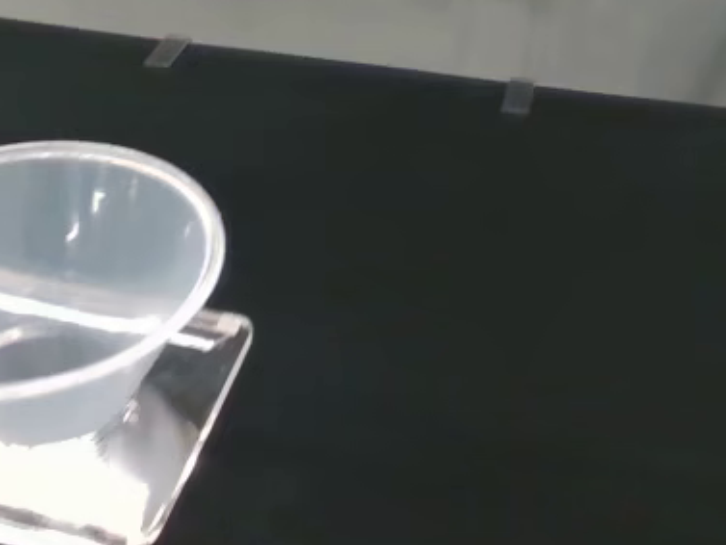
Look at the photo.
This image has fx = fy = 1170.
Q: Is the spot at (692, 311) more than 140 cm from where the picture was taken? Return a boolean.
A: false
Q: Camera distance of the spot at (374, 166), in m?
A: 0.706 m
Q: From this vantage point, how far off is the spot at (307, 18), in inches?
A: 47.5 in
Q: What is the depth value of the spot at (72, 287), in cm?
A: 29.7 cm
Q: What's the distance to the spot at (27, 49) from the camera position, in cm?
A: 81.2 cm
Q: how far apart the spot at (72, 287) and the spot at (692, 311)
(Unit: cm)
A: 39.3 cm
